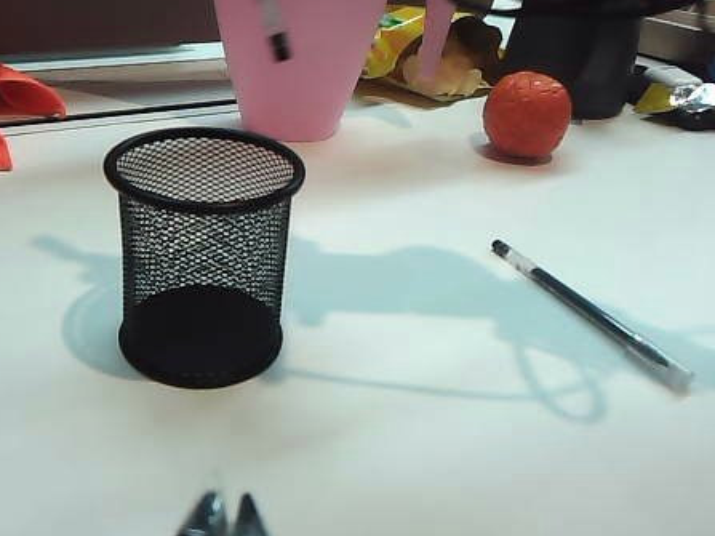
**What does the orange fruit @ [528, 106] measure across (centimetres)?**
6.7 centimetres

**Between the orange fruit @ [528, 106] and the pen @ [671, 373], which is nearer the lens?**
the pen

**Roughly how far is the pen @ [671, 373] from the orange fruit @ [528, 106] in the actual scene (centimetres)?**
27.3 centimetres

